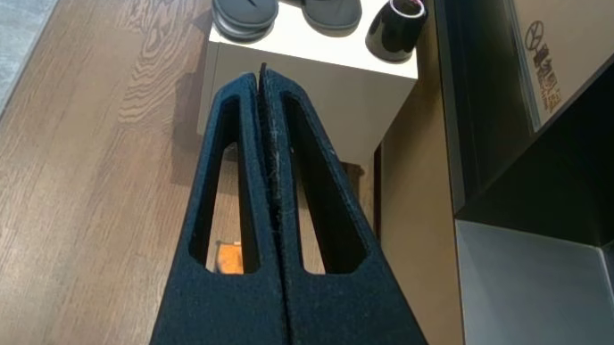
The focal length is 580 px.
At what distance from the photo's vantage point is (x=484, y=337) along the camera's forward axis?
2.896ft

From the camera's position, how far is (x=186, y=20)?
156.3cm

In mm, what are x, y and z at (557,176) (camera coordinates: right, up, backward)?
(350, -3, -883)

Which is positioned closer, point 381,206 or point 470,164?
point 470,164

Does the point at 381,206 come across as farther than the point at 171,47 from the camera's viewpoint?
No

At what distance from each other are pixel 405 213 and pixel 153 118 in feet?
2.087

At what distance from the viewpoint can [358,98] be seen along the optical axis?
1.127 m

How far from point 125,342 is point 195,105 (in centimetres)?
60.4

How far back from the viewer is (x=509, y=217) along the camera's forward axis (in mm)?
971

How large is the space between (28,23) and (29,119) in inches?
12.80

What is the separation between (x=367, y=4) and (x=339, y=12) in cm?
8.9

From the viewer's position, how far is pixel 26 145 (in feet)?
4.075

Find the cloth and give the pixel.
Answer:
(229, 255)

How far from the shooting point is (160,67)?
1.457m

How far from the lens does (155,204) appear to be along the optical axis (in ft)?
4.117

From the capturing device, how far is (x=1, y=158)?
1.212 m

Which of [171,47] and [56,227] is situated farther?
[171,47]

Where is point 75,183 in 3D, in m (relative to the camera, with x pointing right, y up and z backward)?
(-0.523, -0.026, -1.229)
